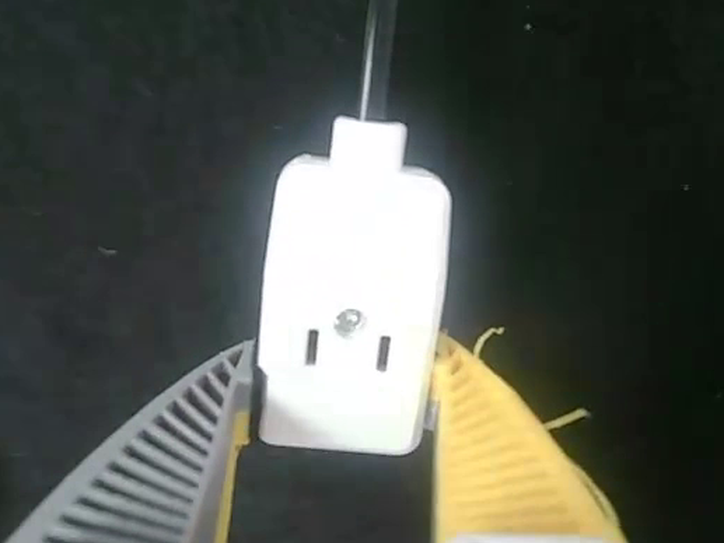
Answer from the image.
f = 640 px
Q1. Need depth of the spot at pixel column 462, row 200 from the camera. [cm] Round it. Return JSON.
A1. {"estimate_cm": 15}

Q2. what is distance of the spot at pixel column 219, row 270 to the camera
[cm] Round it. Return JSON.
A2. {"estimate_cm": 15}

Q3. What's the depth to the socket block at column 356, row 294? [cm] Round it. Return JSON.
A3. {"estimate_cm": 11}

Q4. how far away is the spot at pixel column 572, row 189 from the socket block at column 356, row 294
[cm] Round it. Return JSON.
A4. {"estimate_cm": 6}

